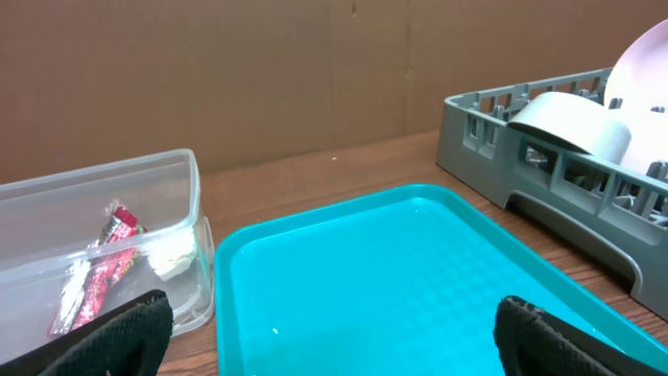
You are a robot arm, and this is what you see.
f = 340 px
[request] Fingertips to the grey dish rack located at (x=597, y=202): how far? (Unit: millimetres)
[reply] 334 millimeters
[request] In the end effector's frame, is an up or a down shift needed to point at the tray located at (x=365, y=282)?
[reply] down
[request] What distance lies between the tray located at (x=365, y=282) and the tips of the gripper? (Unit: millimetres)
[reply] 251 millimeters
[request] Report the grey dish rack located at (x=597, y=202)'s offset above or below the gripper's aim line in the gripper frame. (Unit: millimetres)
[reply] 78 millimeters down
